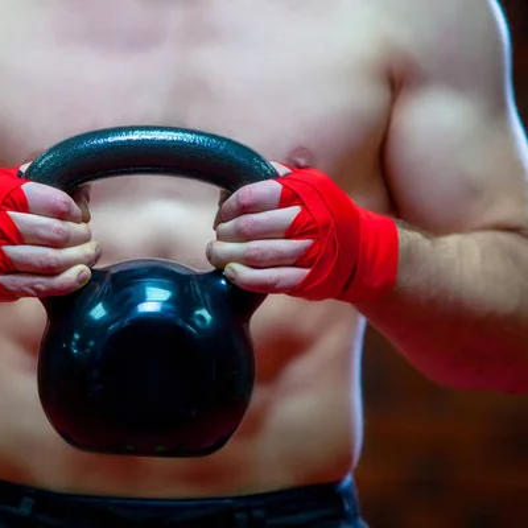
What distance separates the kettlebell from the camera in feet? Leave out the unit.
4.7

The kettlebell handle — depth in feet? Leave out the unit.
4.8

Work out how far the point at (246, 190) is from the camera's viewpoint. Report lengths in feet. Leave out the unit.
4.8

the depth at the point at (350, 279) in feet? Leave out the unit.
5.1

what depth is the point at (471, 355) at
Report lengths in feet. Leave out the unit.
5.8

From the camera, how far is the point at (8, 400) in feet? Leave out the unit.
6.0

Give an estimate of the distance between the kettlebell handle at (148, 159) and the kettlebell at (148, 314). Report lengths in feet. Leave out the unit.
0.4

